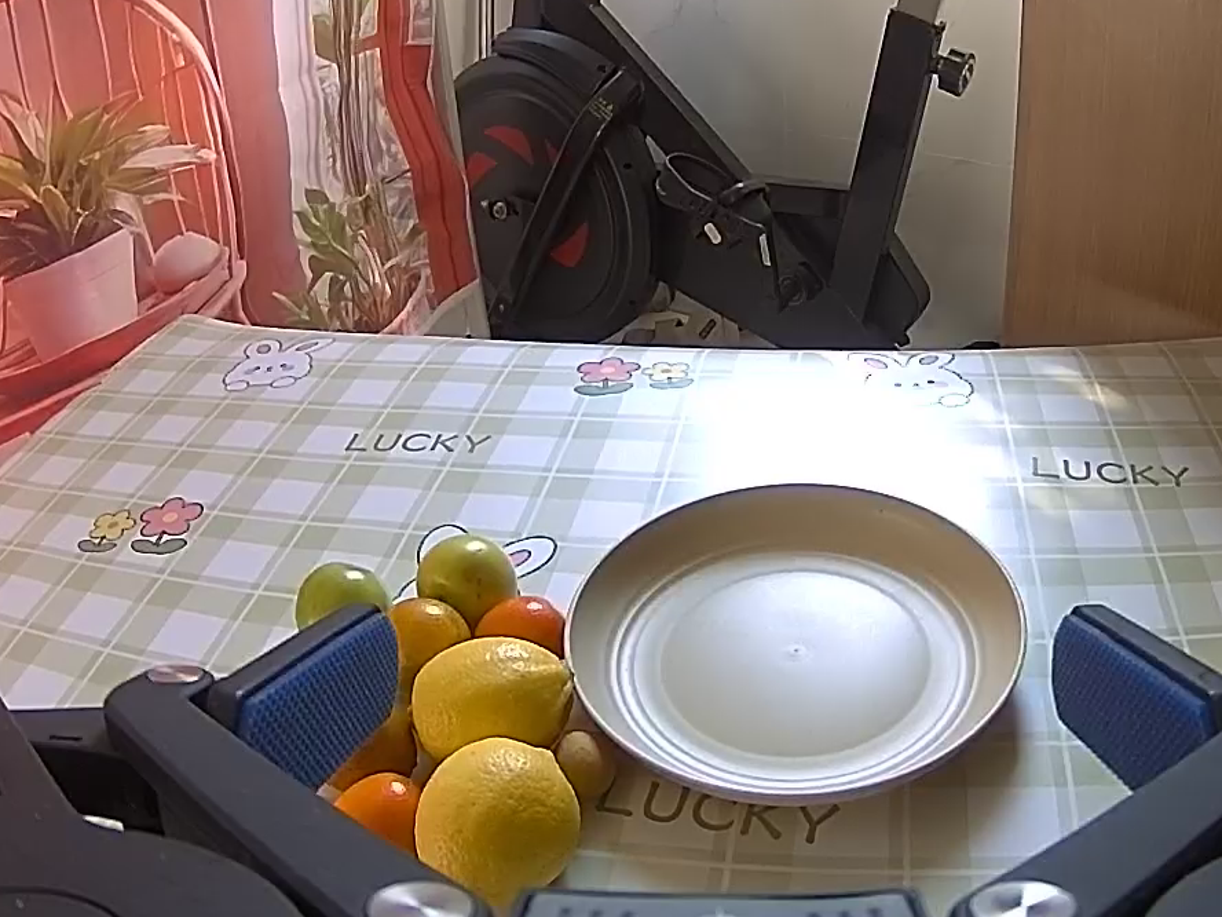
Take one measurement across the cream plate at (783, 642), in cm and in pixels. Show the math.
Physical span ≈ 19.0 cm
Opposite edges: (567, 643), (1023, 643)
Span in the image = 1023 − 567 = 456 px
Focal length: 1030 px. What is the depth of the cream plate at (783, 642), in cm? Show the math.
Distance from the camera = focal length × physical span / span in the image = 1030 × 19.0 / 456 = 42.9 cm
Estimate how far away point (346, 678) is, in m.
0.11
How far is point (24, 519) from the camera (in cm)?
53.0
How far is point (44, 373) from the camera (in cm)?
76.4
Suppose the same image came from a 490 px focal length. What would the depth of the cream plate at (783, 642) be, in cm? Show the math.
Distance from the camera = focal length × physical span / span in the image = 490 × 19.0 / 456 = 20.4 cm
